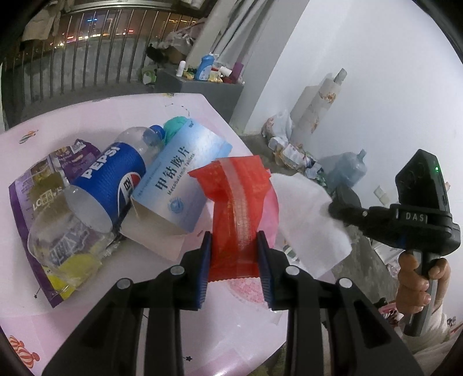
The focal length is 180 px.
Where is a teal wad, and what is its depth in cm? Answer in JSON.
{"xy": [174, 124], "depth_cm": 25.0}
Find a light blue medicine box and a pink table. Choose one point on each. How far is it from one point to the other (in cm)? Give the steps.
Light blue medicine box: pixel (179, 185), depth ~ 17.5 cm
Pink table: pixel (87, 116), depth ~ 26.4 cm
Offset across the image ~ 30.5 cm
Depth offset = 26.4 - 17.5 = 8.9 cm
Straight-line distance = sqrt(offset across the image**2 + depth offset**2) = sqrt(30.5**2 + 8.9**2) = 31.8 cm
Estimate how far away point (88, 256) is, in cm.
12.6
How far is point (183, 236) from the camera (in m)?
0.188
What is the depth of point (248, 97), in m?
1.282
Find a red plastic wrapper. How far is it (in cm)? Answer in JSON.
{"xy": [236, 202], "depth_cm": 12.1}
